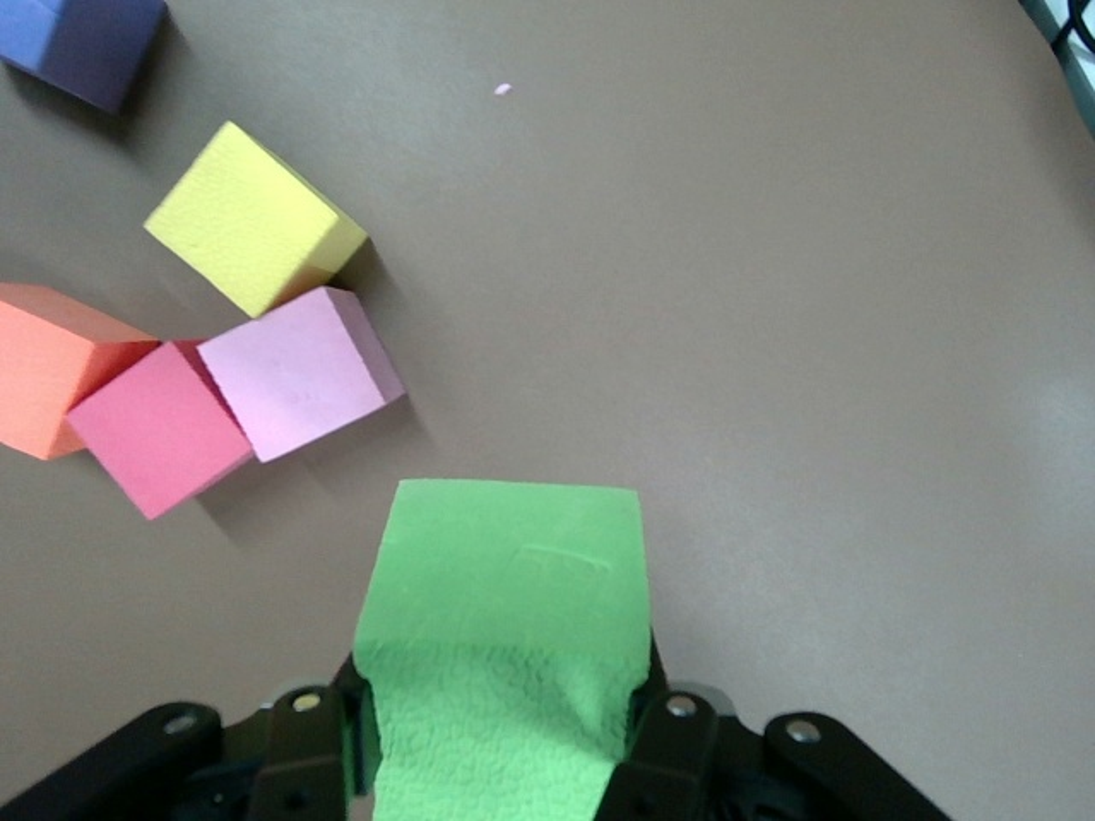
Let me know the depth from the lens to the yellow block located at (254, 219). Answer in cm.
28.4
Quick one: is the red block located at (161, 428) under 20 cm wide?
Yep
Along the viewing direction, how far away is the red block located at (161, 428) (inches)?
11.7
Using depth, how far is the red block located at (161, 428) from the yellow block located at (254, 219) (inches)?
4.0
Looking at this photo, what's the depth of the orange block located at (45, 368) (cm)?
29.0
